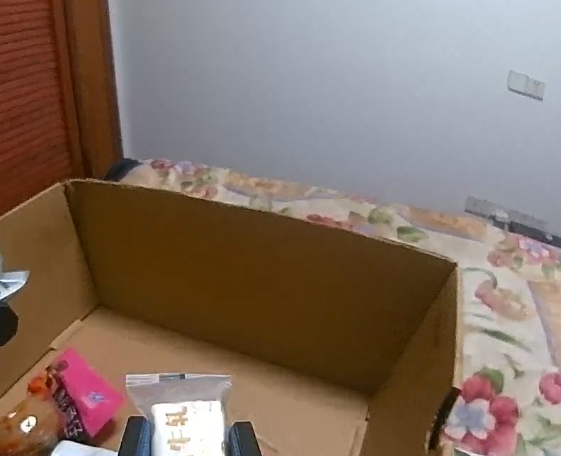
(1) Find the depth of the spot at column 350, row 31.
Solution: About 173.7 centimetres.
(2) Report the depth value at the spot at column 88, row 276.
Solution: About 35.7 centimetres.
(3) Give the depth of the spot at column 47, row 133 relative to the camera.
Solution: About 105.7 centimetres.
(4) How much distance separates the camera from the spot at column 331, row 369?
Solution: About 31.1 centimetres.
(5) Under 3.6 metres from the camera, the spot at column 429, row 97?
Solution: Yep.
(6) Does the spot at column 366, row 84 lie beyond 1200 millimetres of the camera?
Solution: Yep.
